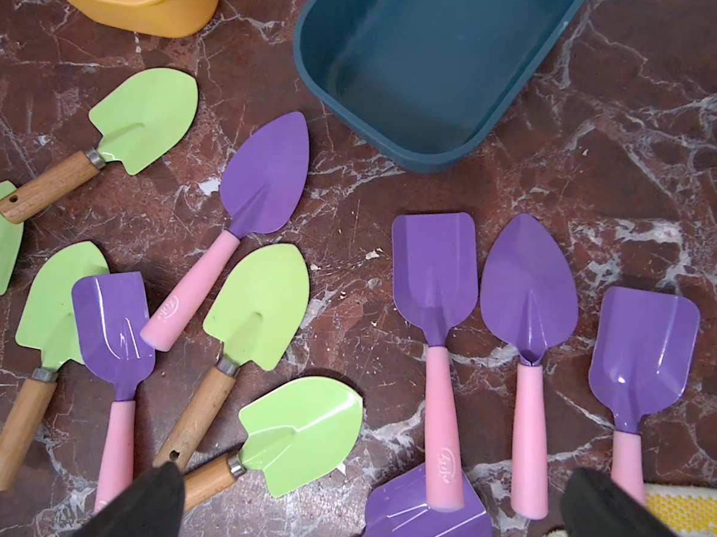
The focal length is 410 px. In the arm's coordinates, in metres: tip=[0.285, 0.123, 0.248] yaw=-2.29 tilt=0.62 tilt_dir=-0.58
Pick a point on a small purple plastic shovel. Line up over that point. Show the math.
Small purple plastic shovel: at (646, 337)
Spot straight below the gripper: (402, 365)
Offset right in the picture ≈ 0.182 m
Offset up in the picture ≈ 0.024 m
Picture right, in the arm's axes = (cos(yaw), sin(yaw)) = (cos(-2.29), sin(-2.29)) = (-0.659, -0.752)
Picture up, in the arm's axes = (-sin(yaw), cos(yaw)) = (0.752, -0.659)
Move = offset right · picture right + offset up · picture up = 0.182 · (-0.659, -0.752) + 0.024 · (0.752, -0.659) = (-0.102, -0.153) m
Goal = tip + move = (0.285, 0.123) + (-0.102, -0.153) = (0.183, -0.030) m
Length of the move = √((-0.102)² + (-0.153)²) = 0.184 m
Lined up before moving (within 0.02 m)? 0.184 ≥ 0.02, so no
